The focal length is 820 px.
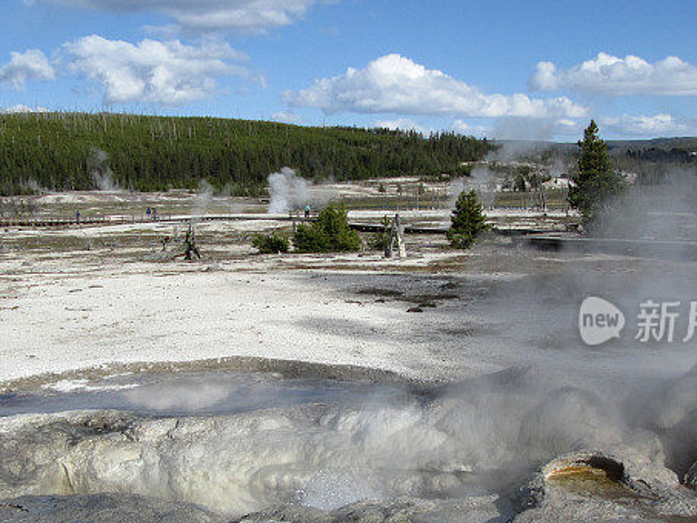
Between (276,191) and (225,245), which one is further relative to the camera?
(276,191)

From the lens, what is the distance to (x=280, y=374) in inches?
393

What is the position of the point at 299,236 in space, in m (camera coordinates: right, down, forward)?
(-1.69, -0.84, 27.89)

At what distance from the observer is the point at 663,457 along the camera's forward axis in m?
6.01

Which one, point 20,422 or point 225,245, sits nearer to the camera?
point 20,422

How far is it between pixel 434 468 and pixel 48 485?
3015mm

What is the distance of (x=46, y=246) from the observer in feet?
103

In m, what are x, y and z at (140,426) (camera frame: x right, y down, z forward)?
(-1.83, 1.45, 7.04)

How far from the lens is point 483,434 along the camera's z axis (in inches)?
255

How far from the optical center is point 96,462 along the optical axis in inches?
255

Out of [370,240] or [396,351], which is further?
[370,240]

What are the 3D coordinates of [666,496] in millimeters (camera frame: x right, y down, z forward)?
(2073, 1534, 5371)

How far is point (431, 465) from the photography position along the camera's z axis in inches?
246

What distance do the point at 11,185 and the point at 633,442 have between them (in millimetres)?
76931

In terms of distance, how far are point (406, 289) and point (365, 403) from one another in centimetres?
1008

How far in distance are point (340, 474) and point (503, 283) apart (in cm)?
1263

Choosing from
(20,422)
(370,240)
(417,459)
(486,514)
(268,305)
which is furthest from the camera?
(370,240)

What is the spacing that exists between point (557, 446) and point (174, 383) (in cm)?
492

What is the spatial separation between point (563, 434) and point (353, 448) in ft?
5.30

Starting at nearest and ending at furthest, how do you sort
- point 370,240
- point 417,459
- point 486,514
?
point 486,514 < point 417,459 < point 370,240

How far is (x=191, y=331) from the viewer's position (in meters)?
12.6

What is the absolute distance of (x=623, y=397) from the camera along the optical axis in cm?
685

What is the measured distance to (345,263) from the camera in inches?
926
